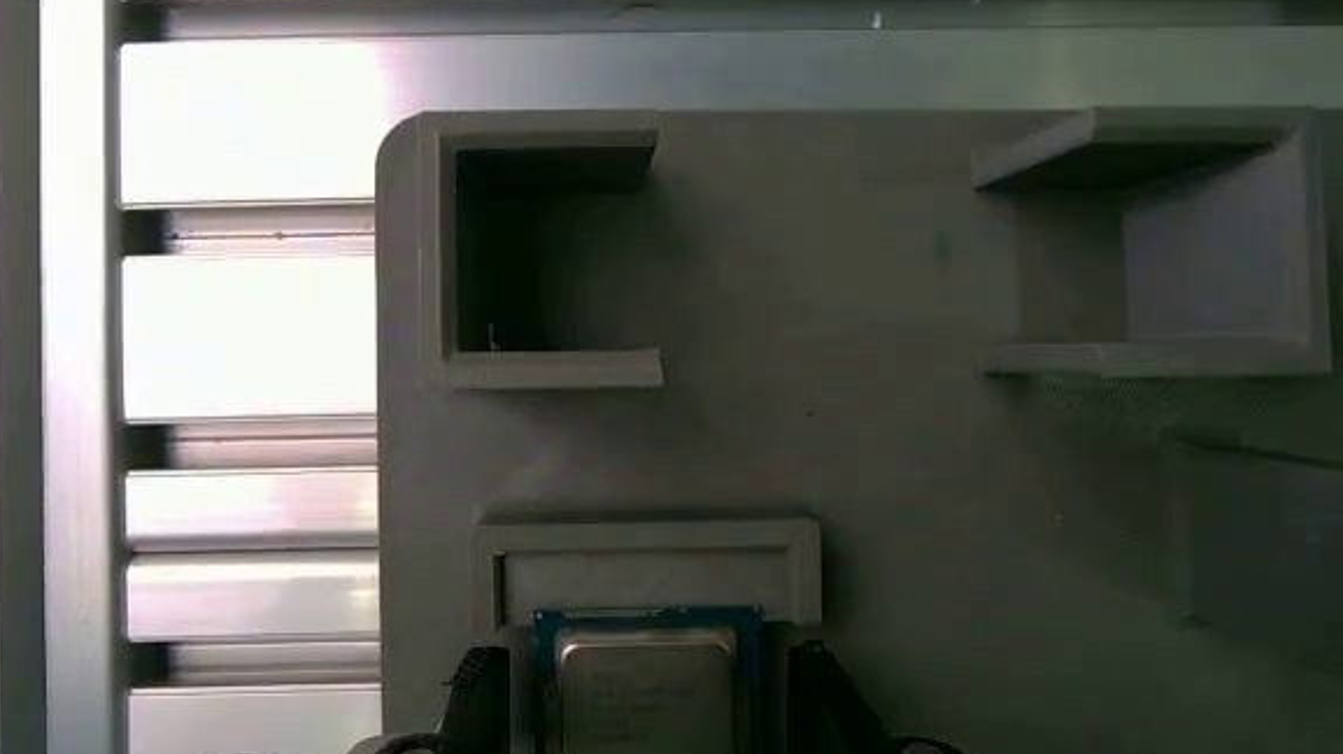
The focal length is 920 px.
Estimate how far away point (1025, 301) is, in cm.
16.6
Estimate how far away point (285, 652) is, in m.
0.169
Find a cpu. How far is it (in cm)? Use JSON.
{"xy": [641, 727], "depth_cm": 14.9}
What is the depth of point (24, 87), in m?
0.171
